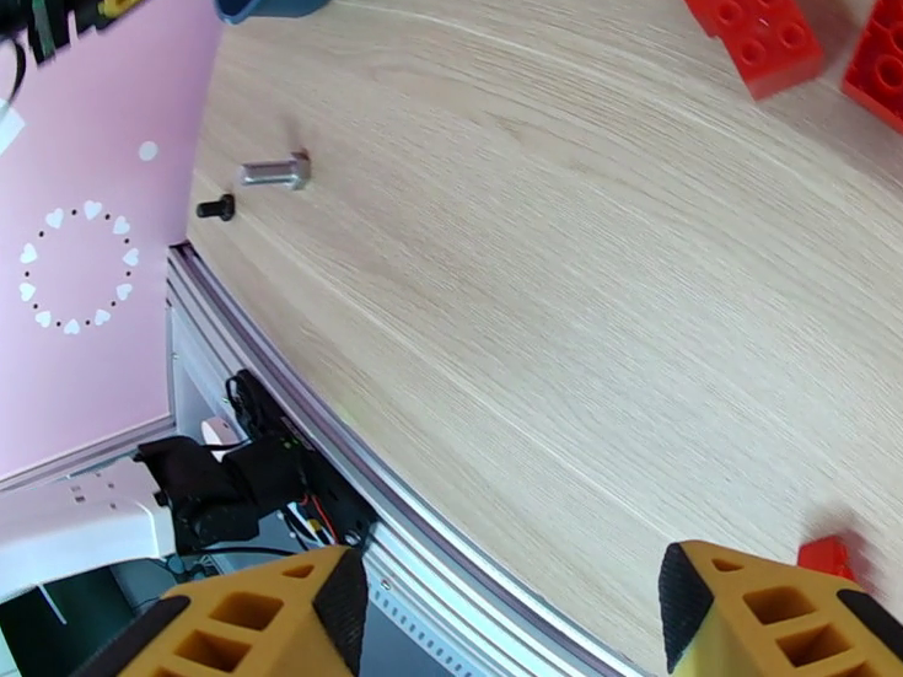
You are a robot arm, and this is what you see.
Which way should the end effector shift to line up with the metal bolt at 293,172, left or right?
Left.
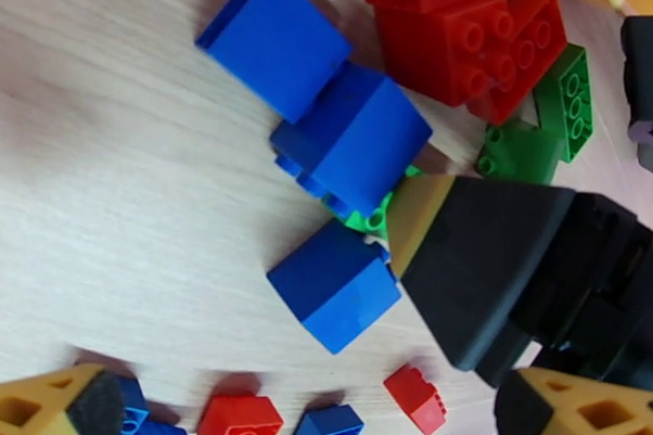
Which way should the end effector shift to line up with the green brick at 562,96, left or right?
Right.
